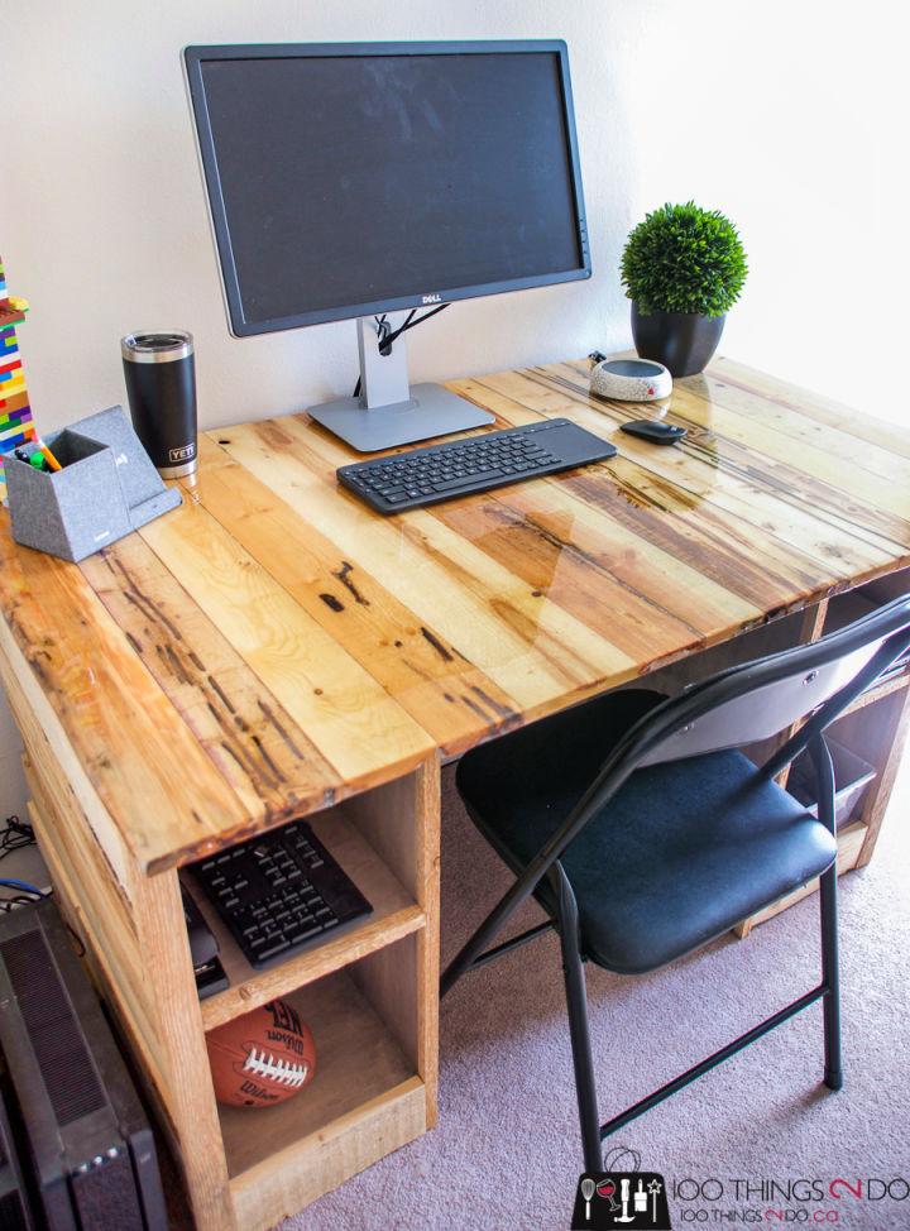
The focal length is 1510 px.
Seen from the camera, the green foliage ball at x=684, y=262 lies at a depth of 2.07 m.
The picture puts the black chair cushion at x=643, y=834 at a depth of 1.73 m.
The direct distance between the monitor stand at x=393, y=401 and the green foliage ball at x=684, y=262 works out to 0.45 m.
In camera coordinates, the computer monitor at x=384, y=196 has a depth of 1.83 m.
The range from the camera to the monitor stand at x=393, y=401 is 2.01 m.
